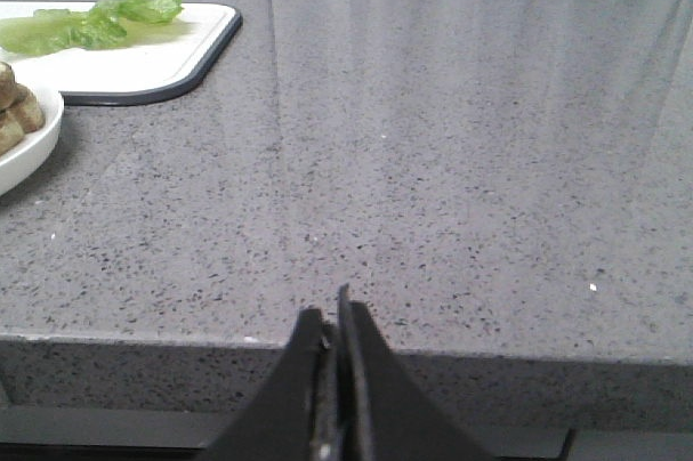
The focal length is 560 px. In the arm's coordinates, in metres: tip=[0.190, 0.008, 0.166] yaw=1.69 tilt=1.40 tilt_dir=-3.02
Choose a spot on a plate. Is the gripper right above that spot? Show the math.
Plate: at (2, 170)
Spot straight below the gripper: below the picture
Error right in the picture ≈ -0.152 m
Error up in the picture ≈ 0.146 m
Picture right, in the arm's axes = (cos(yaw), sin(yaw)) = (cos(1.69), sin(1.69)) = (-0.119, 0.993)
Picture up, in the arm's axes = (-sin(yaw), cos(yaw)) = (-0.993, -0.119)
Move = error right × picture right + error up × picture up = -0.152 × (-0.119, 0.993) + 0.146 × (-0.993, -0.119) = (-0.127, -0.168) m
Goal = tip + move = (0.190, 0.008) + (-0.127, -0.168) = (0.063, -0.160) m
Length of the move = √((-0.127)² + (-0.168)²) = 0.211 m
Lined up (within 0.02 m)? 0.211 ≥ 0.02, so no
